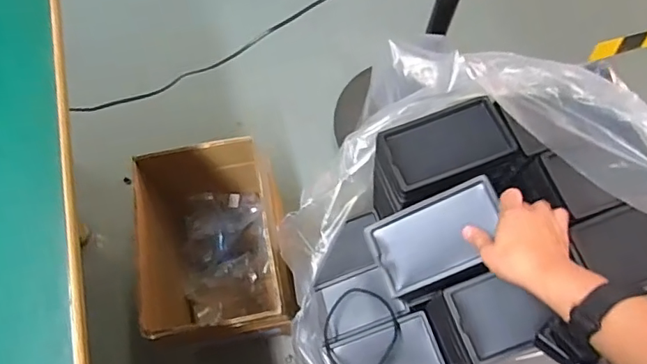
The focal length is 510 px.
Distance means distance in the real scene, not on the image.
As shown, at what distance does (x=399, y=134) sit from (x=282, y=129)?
0.648m

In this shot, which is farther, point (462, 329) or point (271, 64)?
point (271, 64)

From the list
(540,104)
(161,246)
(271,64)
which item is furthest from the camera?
(271,64)

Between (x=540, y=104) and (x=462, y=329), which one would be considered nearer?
(x=462, y=329)

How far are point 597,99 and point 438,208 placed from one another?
0.821 feet

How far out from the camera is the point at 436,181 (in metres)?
0.658

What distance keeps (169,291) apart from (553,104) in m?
0.726

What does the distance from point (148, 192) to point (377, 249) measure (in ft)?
1.594

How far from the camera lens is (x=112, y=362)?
1042 mm

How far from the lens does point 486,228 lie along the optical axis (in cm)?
59.6

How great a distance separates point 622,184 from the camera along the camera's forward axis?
1.954 feet

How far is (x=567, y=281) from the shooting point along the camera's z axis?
482 millimetres

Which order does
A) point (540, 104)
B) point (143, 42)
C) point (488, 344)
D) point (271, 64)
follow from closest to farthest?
point (488, 344)
point (540, 104)
point (271, 64)
point (143, 42)

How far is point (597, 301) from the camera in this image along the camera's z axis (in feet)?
1.541

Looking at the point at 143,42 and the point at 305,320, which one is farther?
the point at 143,42

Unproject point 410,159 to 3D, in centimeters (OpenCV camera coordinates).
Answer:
(11.5, -3.0, 67.1)

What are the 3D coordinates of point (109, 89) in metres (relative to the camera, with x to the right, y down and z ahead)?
(-0.652, -0.282, 1.564)

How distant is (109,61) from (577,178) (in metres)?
1.405

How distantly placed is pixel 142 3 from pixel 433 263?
137.9 cm

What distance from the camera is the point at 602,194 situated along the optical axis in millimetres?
590

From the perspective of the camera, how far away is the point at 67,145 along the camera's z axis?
46.2 centimetres

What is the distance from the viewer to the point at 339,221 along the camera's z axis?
762mm

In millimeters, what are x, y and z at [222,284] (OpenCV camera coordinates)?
(-213, 216, 1078)
